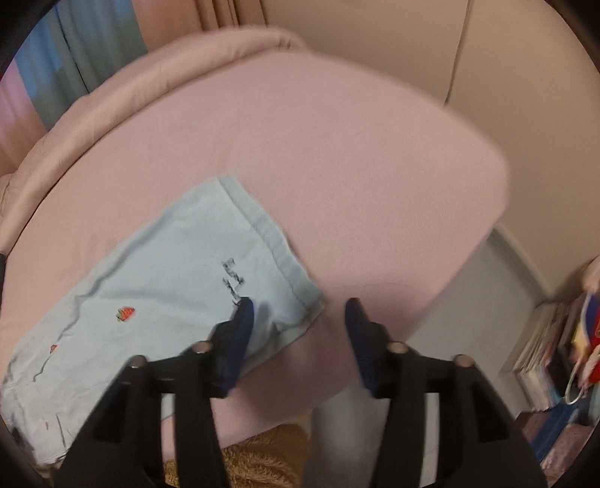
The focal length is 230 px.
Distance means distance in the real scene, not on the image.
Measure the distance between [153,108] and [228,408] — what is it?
59.2 centimetres

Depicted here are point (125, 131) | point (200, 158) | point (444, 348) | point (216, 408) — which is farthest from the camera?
point (444, 348)

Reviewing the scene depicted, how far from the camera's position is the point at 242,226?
0.583 ft

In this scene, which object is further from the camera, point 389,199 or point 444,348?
point 444,348

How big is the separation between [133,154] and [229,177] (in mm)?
241

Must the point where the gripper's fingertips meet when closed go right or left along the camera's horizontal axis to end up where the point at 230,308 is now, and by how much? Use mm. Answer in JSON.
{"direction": "left", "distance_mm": 48}

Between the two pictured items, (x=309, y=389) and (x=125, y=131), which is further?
(x=125, y=131)

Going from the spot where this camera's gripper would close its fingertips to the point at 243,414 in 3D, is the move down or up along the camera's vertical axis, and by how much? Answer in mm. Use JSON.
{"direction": "down", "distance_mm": 73}

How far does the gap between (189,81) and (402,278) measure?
602mm

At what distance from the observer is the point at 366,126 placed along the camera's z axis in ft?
0.777

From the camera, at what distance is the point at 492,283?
0.672 m

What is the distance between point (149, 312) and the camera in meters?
0.149

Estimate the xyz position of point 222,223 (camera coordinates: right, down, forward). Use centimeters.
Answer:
(-6.3, -1.8, 18.1)

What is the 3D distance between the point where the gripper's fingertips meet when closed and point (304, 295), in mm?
18

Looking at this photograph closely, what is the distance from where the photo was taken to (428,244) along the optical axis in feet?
0.529

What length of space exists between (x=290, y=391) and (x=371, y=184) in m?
0.175

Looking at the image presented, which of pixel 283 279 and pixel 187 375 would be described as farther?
pixel 283 279

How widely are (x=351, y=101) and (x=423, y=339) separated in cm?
69.9

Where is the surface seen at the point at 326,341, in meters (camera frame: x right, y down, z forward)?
(0.017, 0.061, 0.136)

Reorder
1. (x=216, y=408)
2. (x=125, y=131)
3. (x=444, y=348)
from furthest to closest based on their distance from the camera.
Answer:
(x=444, y=348)
(x=125, y=131)
(x=216, y=408)

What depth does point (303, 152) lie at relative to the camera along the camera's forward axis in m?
0.221

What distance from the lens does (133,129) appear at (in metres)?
0.352

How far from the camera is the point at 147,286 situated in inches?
6.16

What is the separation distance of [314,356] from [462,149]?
0.278m

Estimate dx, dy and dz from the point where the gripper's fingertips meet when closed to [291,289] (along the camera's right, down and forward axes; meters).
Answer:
(-0.007, -0.008, 0.021)

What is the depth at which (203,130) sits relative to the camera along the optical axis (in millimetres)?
276

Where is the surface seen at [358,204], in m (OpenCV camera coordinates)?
(0.048, -0.034, 0.183)
